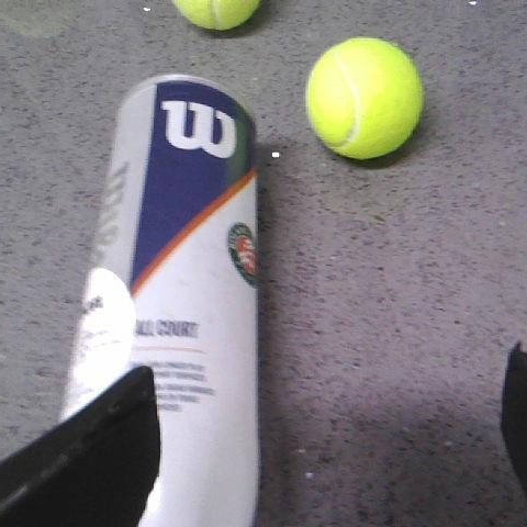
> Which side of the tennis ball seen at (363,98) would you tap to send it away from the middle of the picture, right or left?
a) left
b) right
a)
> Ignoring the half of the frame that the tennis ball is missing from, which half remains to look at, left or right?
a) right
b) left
a)
